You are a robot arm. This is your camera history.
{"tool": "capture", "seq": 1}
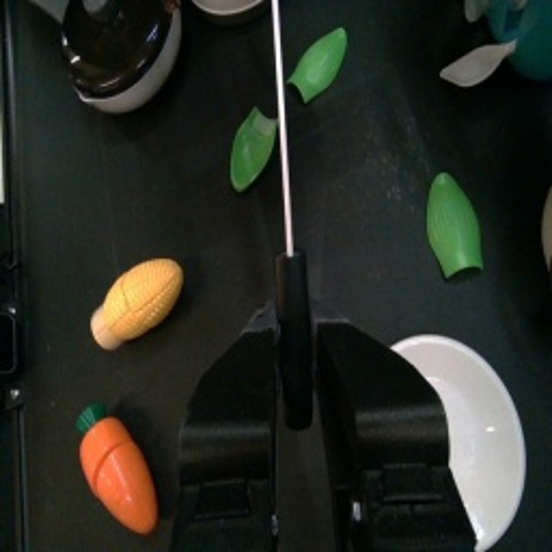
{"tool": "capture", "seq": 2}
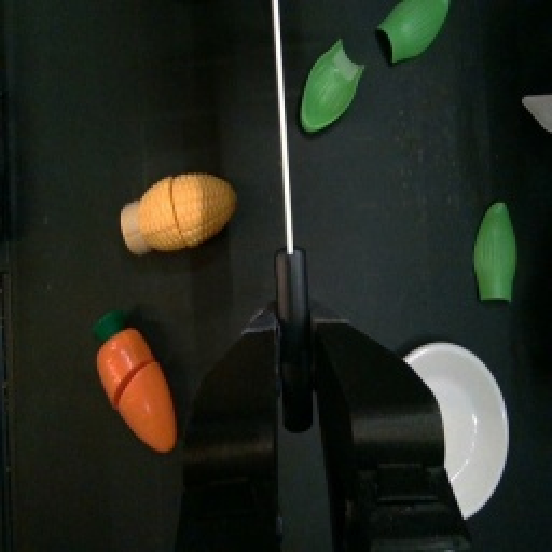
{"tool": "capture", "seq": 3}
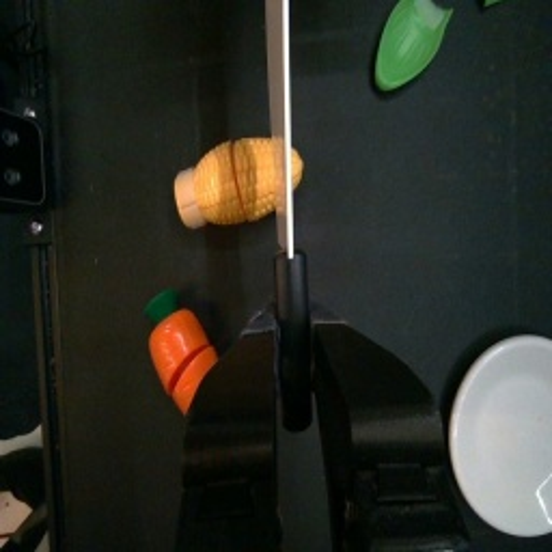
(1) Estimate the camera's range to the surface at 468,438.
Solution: Around 22.0 cm.
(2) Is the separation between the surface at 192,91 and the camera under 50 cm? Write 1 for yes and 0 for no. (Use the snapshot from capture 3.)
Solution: 1
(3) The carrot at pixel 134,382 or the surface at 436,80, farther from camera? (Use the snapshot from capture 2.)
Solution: I'd go with the surface at 436,80.
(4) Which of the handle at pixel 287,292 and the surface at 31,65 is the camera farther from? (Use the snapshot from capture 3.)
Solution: That would be the surface at 31,65.
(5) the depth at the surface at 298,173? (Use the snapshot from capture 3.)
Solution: The depth is 20.1 cm.
